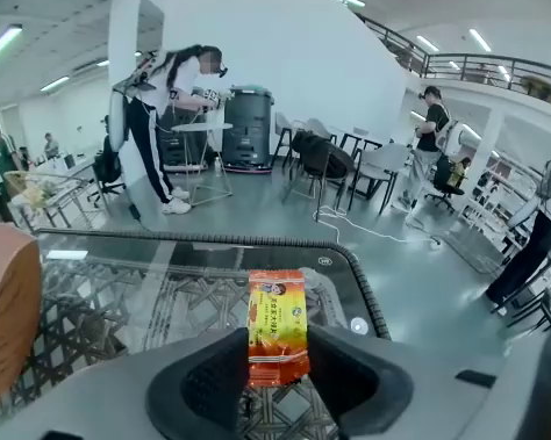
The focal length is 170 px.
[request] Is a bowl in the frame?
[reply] Nope
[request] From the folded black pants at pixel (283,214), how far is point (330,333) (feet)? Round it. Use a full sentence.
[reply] No folded black pants in view, so I can't say.
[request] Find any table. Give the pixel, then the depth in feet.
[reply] (205,127), 4 feet
